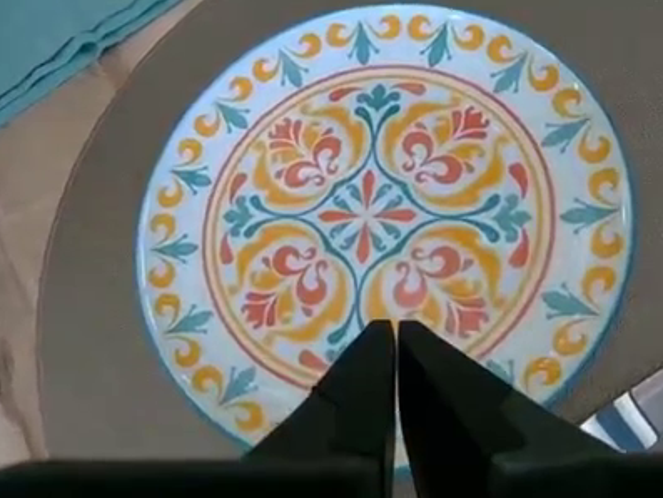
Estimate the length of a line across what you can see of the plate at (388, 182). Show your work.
True size ~ 20.5 cm
Edge pixels: (138, 250), (628, 179)
Size in the image = sqrt((628 - 138)**2 + (250 - 179)**2) = 495 px
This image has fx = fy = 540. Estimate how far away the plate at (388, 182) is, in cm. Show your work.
Distance = focal length * true size / size in the image = 540 * 20.5 / 495 = 22.4 cm
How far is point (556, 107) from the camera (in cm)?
21.8
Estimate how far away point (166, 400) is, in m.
0.228
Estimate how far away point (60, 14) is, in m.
0.333
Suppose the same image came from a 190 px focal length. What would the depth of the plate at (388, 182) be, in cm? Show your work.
Distance = focal length * true size / size in the image = 190 * 20.5 / 495 = 7.9 cm
